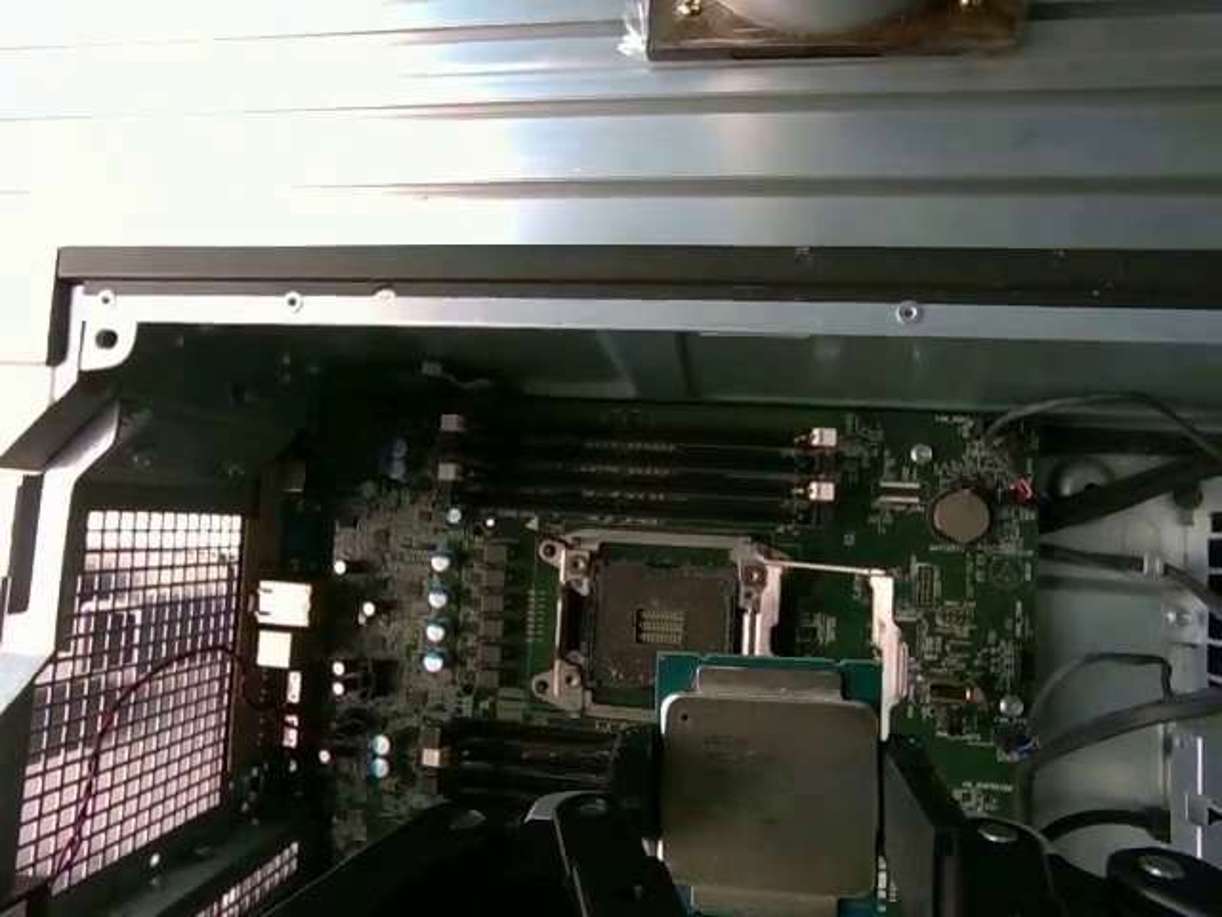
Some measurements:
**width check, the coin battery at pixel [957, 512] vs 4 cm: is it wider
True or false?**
false

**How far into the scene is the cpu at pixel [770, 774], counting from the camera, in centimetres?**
14.8

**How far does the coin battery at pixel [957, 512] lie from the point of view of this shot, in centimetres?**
28.3

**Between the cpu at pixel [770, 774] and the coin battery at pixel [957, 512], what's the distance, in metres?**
0.174

